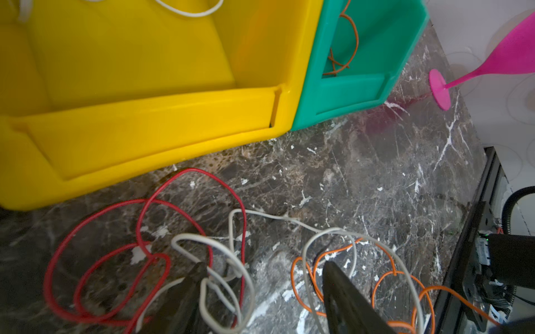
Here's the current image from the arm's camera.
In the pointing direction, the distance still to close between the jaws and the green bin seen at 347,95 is 8.4 cm.
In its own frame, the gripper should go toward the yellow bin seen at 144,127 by 4.5 cm to the left and 6.9 cm up.
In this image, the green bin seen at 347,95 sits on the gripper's right.
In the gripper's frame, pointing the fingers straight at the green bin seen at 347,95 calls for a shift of 6.1 cm to the right and 7.0 cm up.
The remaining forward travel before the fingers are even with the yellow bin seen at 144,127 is 0.6 cm.
